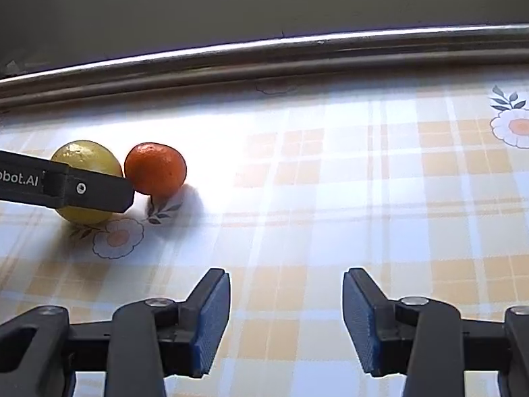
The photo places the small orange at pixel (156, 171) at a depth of 26.8 cm.
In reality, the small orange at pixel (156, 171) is 3.5 cm wide.
